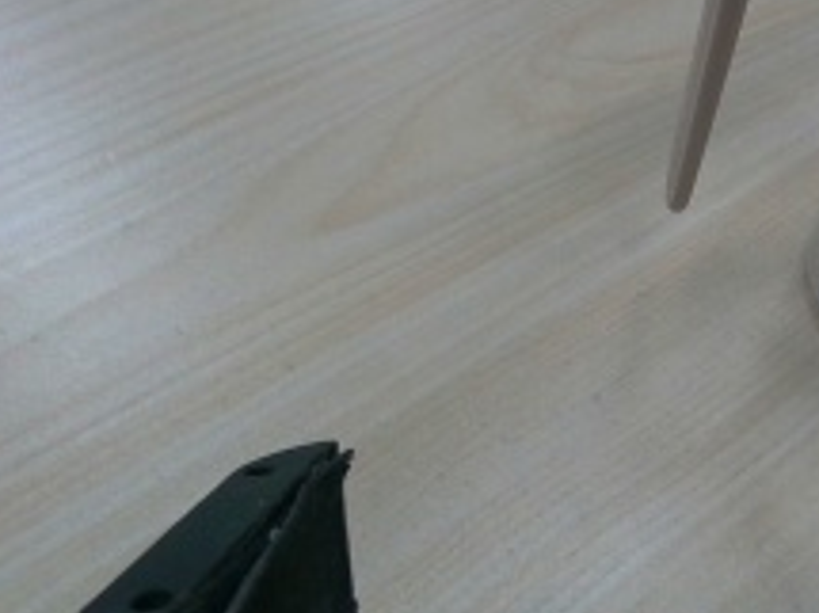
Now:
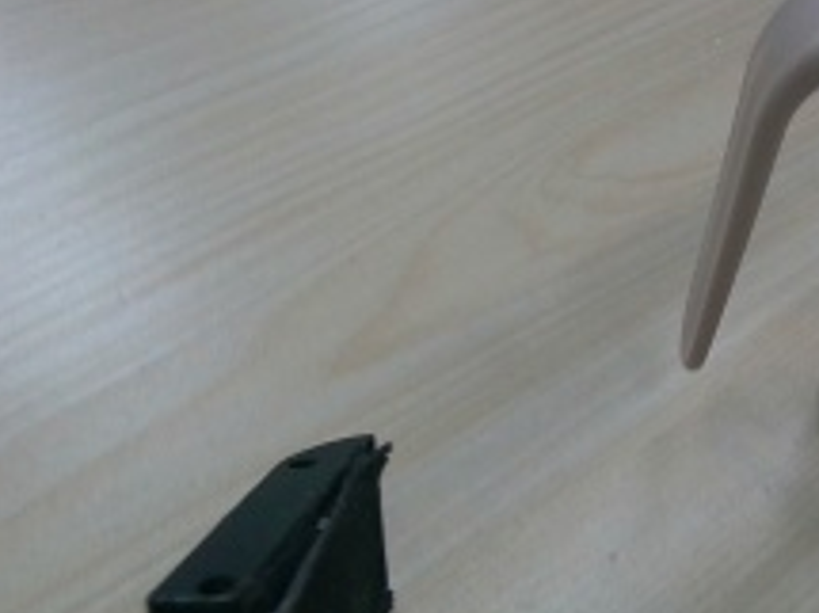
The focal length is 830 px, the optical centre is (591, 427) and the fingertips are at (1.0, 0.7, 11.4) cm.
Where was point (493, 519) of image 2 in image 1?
[481, 360]
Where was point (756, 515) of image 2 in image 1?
[740, 361]
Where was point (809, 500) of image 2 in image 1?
[793, 348]
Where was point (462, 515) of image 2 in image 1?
[453, 356]
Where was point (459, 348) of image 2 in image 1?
[445, 209]
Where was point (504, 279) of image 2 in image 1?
[492, 148]
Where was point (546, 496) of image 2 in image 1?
[532, 342]
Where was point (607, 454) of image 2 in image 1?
[595, 304]
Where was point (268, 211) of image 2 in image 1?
[254, 83]
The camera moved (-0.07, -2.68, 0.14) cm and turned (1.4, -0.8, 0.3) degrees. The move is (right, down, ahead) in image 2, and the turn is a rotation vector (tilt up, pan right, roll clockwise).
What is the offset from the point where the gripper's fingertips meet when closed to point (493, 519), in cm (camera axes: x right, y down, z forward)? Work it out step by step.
Match in image 1: (481, 360)
Lens distortion: small
Corrected for the turn = (481, 360) rotated by (-1.4, 0.8, -0.3) degrees = (493, 381)
Shift in y = 381 − 519 = -138 px
Pixels from centre = 381 − 427 = -46 px
Depth = (focal length × move down − pixels from centre × move ahead) ÷ shift = (830 × (-2.68) − (-46) × 0.14) ÷ (-138) = (-2224.4 − (-6.44)) ÷ (-138) = -2217.96 ÷ (-138) = 16.1 cm
Right of the camera = (x − centre x) × depth ÷ focal length = (493 − 591) × 16.1 ÷ 830 = -1.9 cm
Down from the camera = (y − centre y) × depth ÷ focal length = (519 − 427) × 16.1 ÷ 830 = 1.8 cm
Offset = (right, down, depth) − fingertips = (-1.9, 1.8, 16.1) − (1.0, 0.7, 11.4) = (-2.9, 1.1, 4.7) cm
If I closed now, would that point be between the fingertips? no
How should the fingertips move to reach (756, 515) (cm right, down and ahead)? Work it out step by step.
Match in image 1: (740, 361)
Lens distortion: small
Corrected for the turn = (740, 361) rotated by (-1.4, 0.8, -0.3) degrees = (751, 380)
Shift in y = 380 − 515 = -135 px
Pixels from centre = 380 − 427 = -47 px
Depth = (focal length × move down − pixels from centre × move ahead) ÷ shift = (830 × (-2.68) − (-47) × 0.14) ÷ (-135) = (-2224.4 − (-6.58)) ÷ (-135) = -2217.82 ÷ (-135) = 16.4 cm
Right of the camera = (x − centre x) × depth ÷ focal length = (756 − 591) × 16.4 ÷ 830 = 3.3 cm
Down from the camera = (y − centre y) × depth ÷ focal length = (515 − 427) × 16.4 ÷ 830 = 1.7 cm
Offset = (right, down, depth) − fingertips = (3.3, 1.7, 16.4) − (1.0, 0.7, 11.4) = (2.3, 1.0, 5.0) cm
If I closed now, would that point be between the fingertips? no
